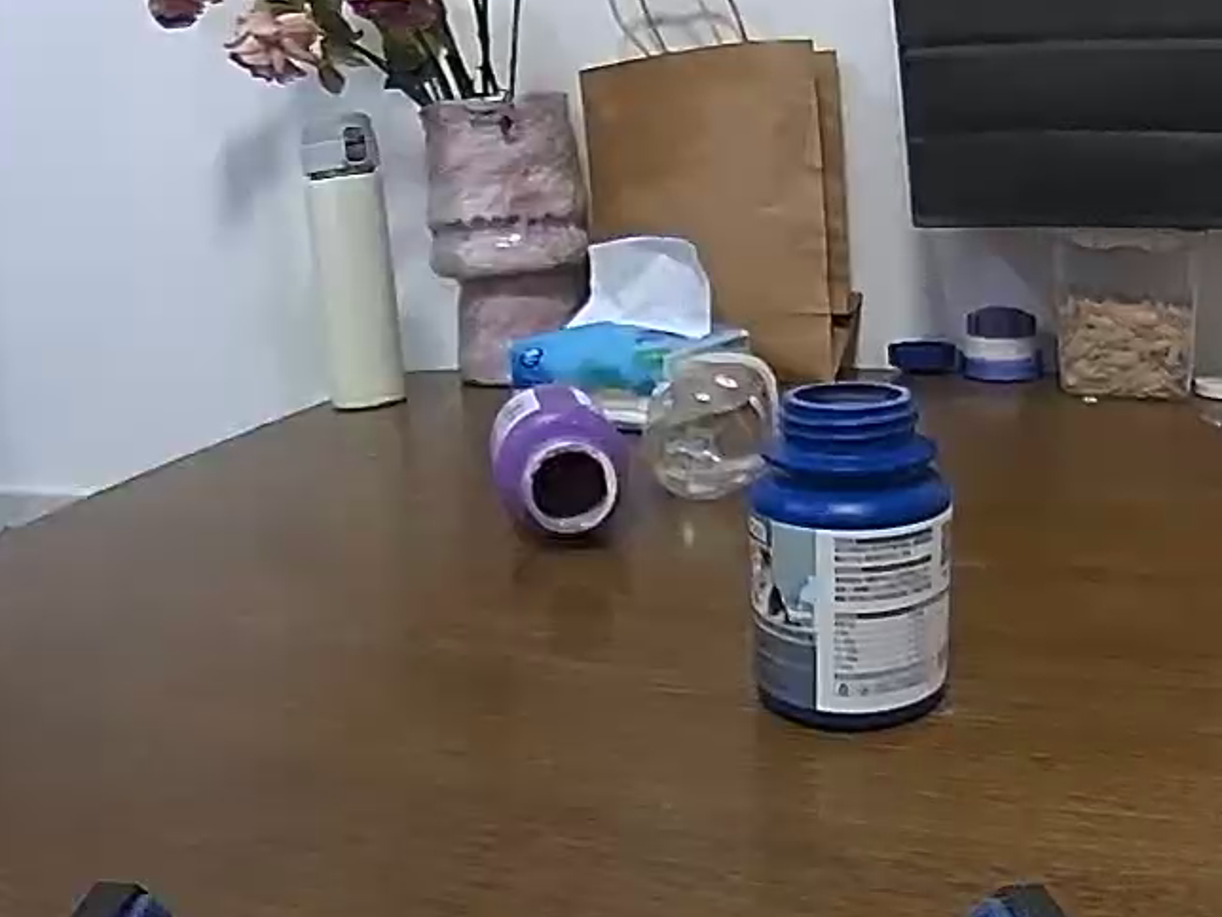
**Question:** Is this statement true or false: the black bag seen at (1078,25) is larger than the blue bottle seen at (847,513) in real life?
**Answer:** true

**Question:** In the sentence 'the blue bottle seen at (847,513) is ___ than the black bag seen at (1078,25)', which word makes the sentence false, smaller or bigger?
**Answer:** bigger

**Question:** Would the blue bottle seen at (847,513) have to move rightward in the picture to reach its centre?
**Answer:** no

